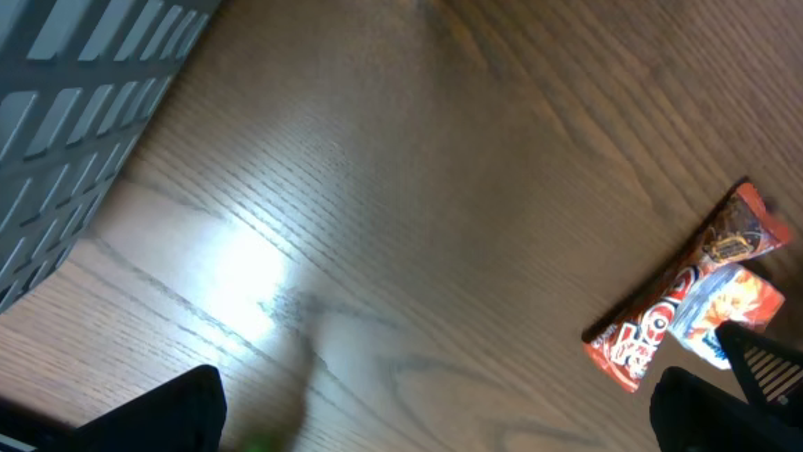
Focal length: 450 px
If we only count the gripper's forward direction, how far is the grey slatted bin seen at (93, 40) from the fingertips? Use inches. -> It's 3.6 in.
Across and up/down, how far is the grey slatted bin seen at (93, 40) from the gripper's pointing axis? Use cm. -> You'd move 11.5 cm to the left and 6.5 cm up.
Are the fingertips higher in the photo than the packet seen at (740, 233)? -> No.
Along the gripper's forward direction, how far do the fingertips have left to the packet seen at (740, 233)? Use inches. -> About 8.7 in.
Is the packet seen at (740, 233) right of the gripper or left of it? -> Right.
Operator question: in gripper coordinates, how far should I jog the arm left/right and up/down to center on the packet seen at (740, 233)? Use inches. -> In the gripper frame, pointing the fingers straight at the packet seen at (740, 233) calls for a shift of 8.7 in to the right and 2.8 in down.
